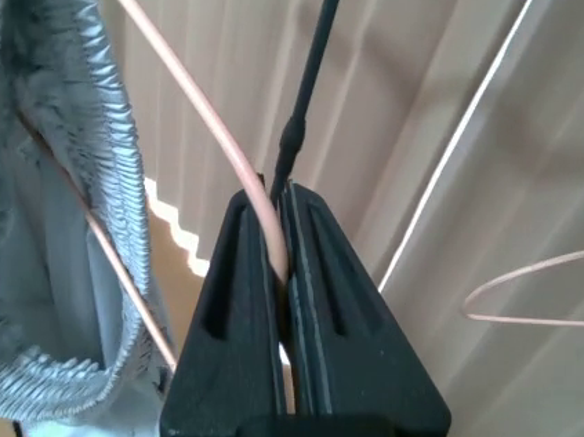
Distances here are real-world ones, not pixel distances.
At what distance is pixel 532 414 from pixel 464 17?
68.2 centimetres

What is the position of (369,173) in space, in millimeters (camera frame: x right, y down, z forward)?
(141, -84, 849)

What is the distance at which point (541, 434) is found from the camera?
0.843 metres

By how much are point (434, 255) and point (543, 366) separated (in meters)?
0.246

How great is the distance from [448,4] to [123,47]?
924mm

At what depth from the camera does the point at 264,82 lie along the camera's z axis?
0.936m

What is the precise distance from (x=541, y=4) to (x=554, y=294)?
41.9 cm

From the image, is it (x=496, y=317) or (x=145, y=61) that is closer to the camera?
(x=496, y=317)

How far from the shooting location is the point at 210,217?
1.251 m

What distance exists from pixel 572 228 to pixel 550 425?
1.236 feet

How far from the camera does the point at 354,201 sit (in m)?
0.900

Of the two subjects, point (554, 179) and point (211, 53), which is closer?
point (554, 179)

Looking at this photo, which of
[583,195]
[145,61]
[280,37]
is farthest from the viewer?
[145,61]

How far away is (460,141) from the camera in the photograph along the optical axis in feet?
2.422

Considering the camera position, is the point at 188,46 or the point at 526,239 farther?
the point at 188,46

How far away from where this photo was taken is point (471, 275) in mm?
812

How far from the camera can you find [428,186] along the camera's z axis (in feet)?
2.635

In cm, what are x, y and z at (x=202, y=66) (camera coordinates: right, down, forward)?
(-21.0, -35.5, 103.2)

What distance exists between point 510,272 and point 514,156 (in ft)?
0.642

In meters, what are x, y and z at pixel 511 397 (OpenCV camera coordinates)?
(0.393, 0.324, 0.851)

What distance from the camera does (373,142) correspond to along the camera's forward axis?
82.4 centimetres

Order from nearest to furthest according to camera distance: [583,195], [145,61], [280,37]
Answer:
[583,195]
[280,37]
[145,61]

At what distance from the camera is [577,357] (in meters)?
0.749
